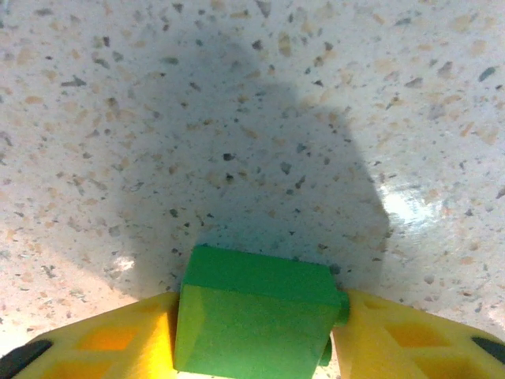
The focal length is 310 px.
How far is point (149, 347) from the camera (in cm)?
6.5
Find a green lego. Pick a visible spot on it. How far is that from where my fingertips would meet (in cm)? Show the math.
Where the fingertips would meet: at (258, 307), depth ≈ 9.3 cm
Green lego: at (258, 315), depth ≈ 7.4 cm
Forward = object depth - fingertip depth = 7.4 - 9.3 = -1.9 cm
Right of the fingertips ≈ 0.0 cm
Down from the fingertips ≈ -0.5 cm
Distance = √(forward² + right² + down²) = √((-1.9)² + 0.0² + (-0.5)²) = 2.0 cm
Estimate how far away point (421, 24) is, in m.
0.063
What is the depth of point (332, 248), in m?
0.085
